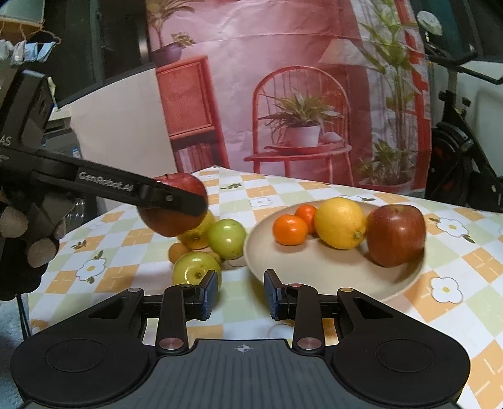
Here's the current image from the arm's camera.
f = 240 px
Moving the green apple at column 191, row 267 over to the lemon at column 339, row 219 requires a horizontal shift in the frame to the right.
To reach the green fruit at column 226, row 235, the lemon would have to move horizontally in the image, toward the left.
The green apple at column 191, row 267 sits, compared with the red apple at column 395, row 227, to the left in the photo.
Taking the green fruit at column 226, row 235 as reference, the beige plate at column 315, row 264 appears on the right side in the photo.
